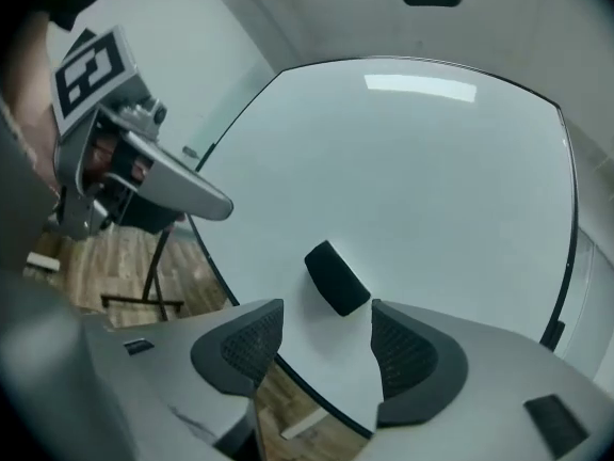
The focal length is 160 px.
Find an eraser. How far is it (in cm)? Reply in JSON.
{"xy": [336, 277], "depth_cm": 21.6}
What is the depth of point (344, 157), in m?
0.32
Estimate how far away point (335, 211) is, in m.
0.28
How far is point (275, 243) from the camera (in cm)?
31.3
